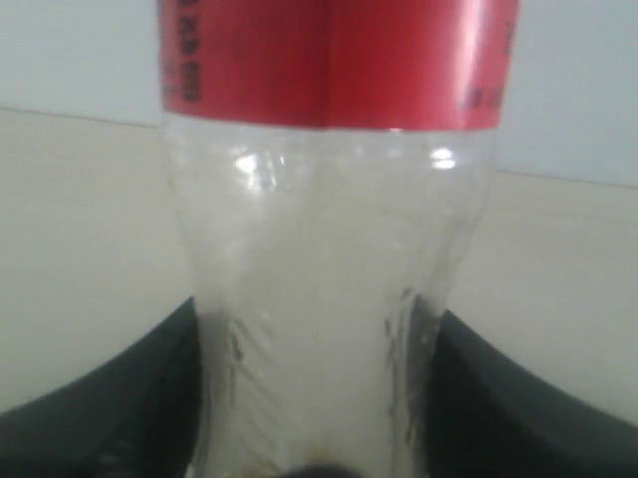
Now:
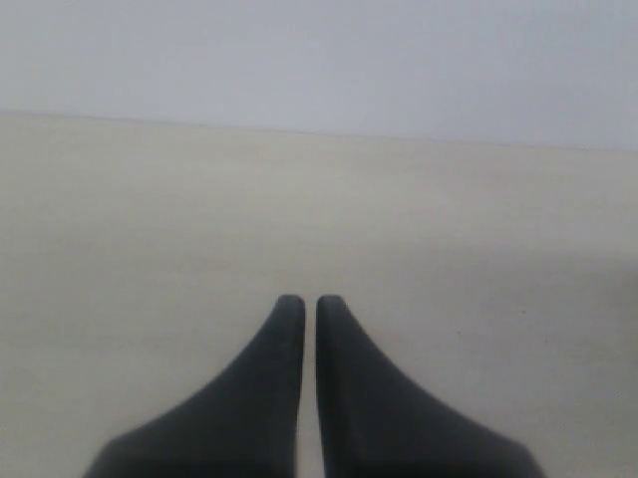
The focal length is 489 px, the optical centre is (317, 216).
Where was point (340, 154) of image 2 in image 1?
[386, 201]
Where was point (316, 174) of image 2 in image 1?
[357, 243]
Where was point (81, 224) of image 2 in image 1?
[57, 349]
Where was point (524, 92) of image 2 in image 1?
[636, 128]
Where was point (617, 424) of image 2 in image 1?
out of view
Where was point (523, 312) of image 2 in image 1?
out of view
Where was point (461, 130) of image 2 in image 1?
[540, 164]
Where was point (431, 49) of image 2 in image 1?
[525, 72]
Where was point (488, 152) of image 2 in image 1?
[573, 199]
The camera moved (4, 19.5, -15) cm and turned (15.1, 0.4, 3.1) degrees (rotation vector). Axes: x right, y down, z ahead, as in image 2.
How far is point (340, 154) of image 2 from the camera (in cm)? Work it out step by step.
Match in image 1: (386, 201)
Lens distortion: small
Without the rotation = (386, 201) rotated by (-15.1, -0.4, -3.1) degrees = (387, 328)
Disparity in y = 328 - 154 = 174 px
Pixels from centre = 328 - 216 = 112 px
Depth = (focal length × move down - pixels from centre × move ahead) / disparity = (489 × 19.5 - 112 × (-15)) / 174 = (9535.5 - (-1680)) / 174 = 11215.5 / 174 = 64.5 cm
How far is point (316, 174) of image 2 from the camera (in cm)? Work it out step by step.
Match in image 1: (357, 243)
Lens distortion: small
Without the rotation = (357, 243) rotated by (-15.1, -0.4, -3.1) degrees = (361, 375)
Disparity in y = 375 - 174 = 201 px
Pixels from centre = 375 - 216 = 159 px
Depth = (focal length × move down - pixels from centre × move ahead) / disparity = (489 × 19.5 - 159 × (-15)) / 201 = (9535.5 - (-2385)) / 201 = 11920.5 / 201 = 59.3 cm
